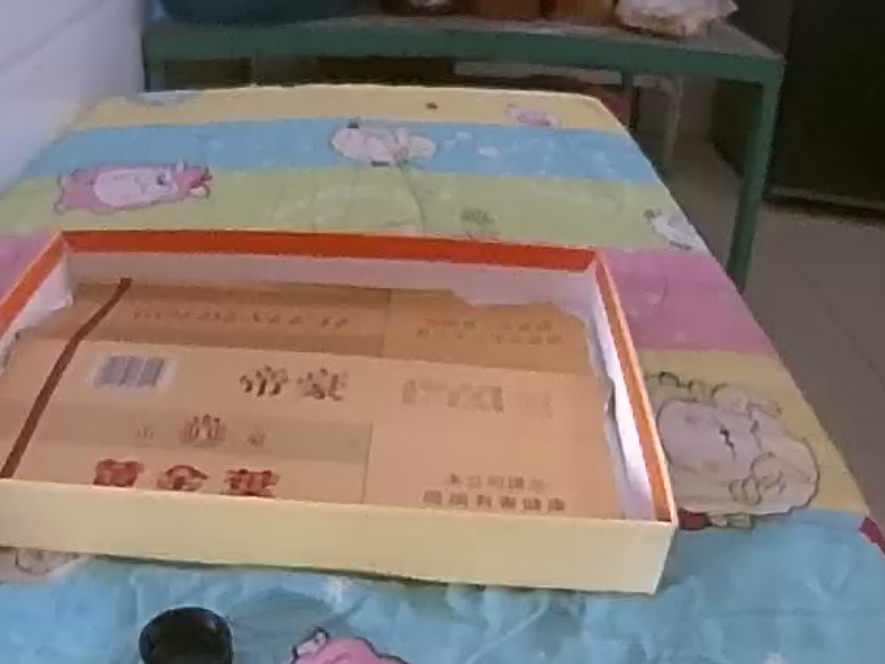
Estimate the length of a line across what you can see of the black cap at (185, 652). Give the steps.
True span ≈ 3.2 cm
Edges: (138, 652), (234, 652)
Span in the image = 234 − 138 = 96 px
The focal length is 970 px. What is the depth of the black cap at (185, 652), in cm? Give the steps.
Distance = focal length × true span ÷ span in the image = 970 × 3.2 ÷ 96 = 32.3 cm
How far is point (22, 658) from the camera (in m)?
0.315
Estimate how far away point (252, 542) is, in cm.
34.0
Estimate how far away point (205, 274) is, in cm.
52.5
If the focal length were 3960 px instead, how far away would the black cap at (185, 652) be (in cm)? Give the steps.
Distance = focal length × true span ÷ span in the image = 3960 × 3.2 ÷ 96 = 132.0 cm
